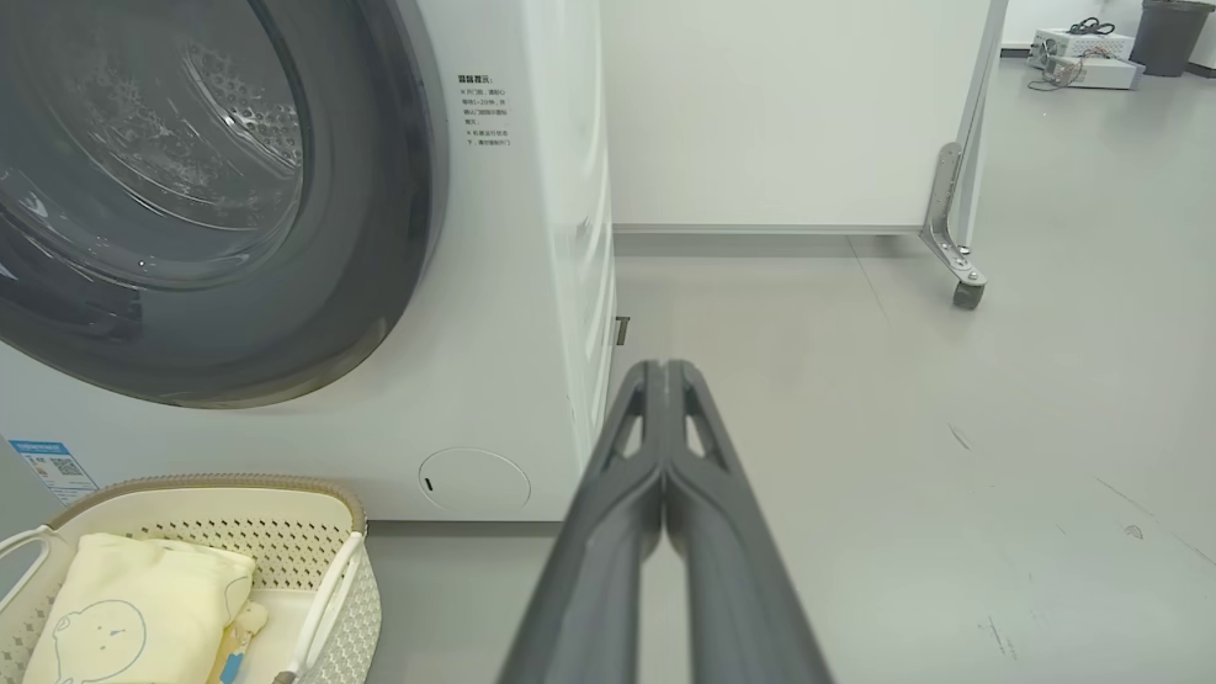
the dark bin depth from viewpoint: 2.22 meters
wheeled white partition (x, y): [812, 53]
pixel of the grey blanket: not in the image
